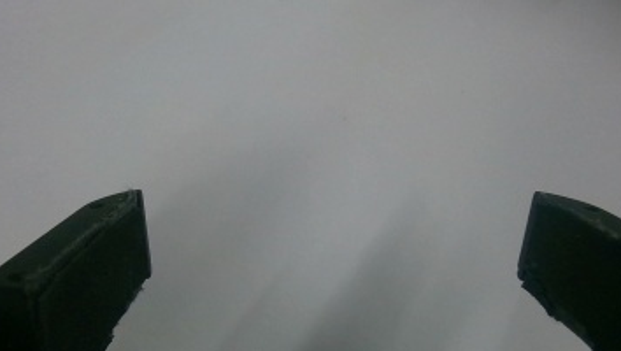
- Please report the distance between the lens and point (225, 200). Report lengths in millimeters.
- The camera is separated from point (225, 200) by 159 millimeters.
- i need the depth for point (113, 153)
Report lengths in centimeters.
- The range from the camera to point (113, 153) is 16.5 centimeters.
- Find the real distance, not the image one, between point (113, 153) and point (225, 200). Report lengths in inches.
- The distance separating point (113, 153) and point (225, 200) is roughly 2.2 inches.
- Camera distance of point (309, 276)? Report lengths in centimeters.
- The distance between the lens and point (309, 276) is 14.5 centimeters.
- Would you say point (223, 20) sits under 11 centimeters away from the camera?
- no
